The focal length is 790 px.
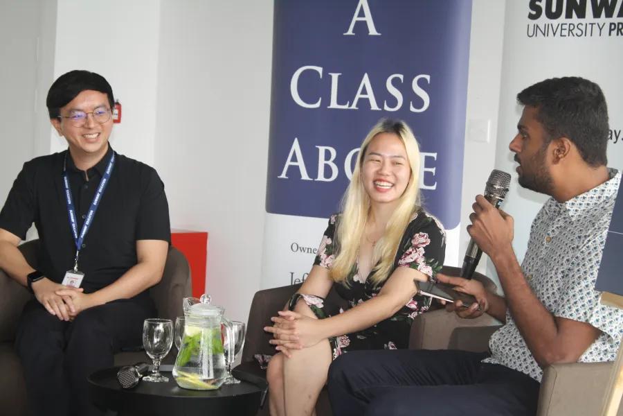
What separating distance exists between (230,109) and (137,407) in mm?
3494

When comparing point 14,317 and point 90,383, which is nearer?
point 90,383

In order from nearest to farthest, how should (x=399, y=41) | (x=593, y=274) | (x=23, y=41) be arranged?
(x=593, y=274), (x=399, y=41), (x=23, y=41)

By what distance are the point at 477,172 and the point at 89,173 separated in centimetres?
226

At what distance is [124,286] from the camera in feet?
10.4

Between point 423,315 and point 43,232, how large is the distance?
161cm

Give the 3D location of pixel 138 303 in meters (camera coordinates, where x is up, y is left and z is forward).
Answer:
(-0.39, 0.70, 3.22)

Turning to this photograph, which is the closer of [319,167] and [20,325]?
[20,325]

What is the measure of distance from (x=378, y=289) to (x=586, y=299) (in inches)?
39.6

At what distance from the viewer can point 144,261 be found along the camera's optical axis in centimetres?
324

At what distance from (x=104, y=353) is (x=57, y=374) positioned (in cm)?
19

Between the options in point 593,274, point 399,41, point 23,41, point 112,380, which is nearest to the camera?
point 593,274

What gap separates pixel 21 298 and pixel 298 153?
1.48 meters

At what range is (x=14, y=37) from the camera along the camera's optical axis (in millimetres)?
5422

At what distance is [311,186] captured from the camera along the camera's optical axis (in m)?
4.01

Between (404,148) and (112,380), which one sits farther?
(404,148)

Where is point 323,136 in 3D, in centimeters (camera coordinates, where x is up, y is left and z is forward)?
(36, -6, 395)

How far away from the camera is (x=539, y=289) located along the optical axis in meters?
2.27

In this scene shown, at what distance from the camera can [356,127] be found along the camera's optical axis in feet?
12.8

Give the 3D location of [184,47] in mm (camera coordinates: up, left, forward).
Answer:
(1151, 912, 5707)

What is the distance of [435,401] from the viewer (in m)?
2.12

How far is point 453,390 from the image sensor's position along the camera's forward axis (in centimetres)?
216

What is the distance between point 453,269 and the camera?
3219 mm
